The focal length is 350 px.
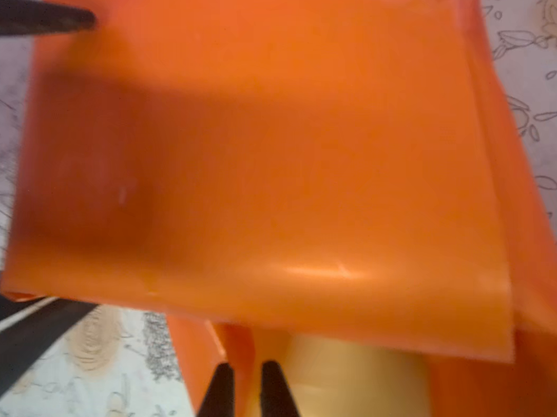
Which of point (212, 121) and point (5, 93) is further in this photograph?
point (5, 93)

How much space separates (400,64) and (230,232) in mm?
50

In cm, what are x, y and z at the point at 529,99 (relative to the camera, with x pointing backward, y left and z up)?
(-13.8, -9.2, 3.8)

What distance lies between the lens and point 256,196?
0.080 meters

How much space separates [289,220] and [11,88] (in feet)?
0.906

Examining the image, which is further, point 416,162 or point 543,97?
point 543,97

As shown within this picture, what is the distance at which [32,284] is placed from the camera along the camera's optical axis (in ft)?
0.311

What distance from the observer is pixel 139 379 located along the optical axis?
0.173m

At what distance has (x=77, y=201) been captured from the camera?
3.68 inches

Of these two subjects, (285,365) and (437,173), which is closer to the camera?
(437,173)

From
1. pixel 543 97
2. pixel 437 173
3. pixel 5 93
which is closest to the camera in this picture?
pixel 437 173

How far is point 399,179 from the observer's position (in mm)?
73

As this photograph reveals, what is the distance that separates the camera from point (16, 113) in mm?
238

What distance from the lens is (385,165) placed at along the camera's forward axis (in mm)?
74

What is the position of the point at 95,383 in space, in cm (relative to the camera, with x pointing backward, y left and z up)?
(-18.2, 9.6, -8.4)

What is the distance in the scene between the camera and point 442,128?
0.238 ft

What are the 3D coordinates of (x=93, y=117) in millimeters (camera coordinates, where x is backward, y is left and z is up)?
(-96, 54, 25)

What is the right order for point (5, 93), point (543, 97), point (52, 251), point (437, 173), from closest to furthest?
point (437, 173) < point (52, 251) < point (543, 97) < point (5, 93)

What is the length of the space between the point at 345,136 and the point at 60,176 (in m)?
0.079

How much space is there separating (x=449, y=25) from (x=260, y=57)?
41 millimetres

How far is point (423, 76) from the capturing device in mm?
76

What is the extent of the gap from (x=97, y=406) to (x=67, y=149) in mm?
141

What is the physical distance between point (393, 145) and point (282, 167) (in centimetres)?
2.3
